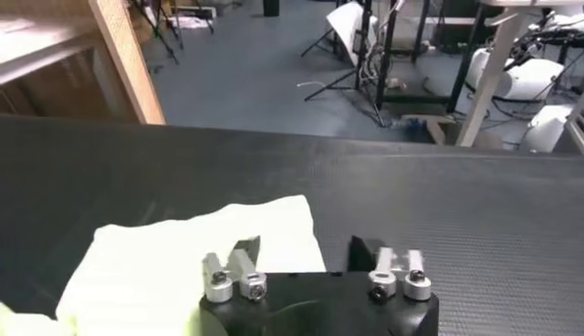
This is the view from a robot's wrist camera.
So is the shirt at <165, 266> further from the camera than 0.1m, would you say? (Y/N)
Y
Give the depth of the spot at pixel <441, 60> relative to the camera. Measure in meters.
2.9
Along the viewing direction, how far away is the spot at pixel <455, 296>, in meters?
0.2
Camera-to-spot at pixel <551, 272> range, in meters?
0.2
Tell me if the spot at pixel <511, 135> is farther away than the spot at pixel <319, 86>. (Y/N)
N
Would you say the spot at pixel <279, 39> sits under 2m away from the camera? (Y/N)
N
